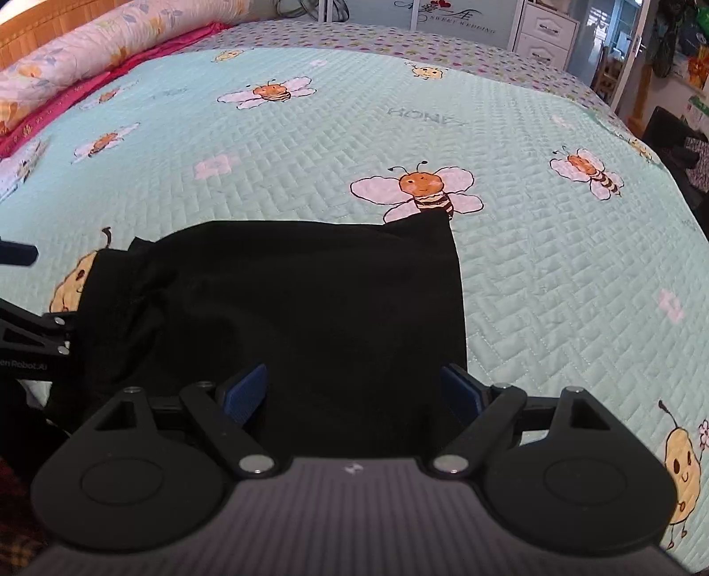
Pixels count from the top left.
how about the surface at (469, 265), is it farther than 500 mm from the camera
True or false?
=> false
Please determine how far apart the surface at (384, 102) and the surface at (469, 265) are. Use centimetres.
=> 37
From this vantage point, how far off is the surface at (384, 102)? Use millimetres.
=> 496
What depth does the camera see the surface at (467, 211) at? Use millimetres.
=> 324
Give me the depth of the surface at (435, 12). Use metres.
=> 1.59
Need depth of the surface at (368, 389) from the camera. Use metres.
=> 0.18
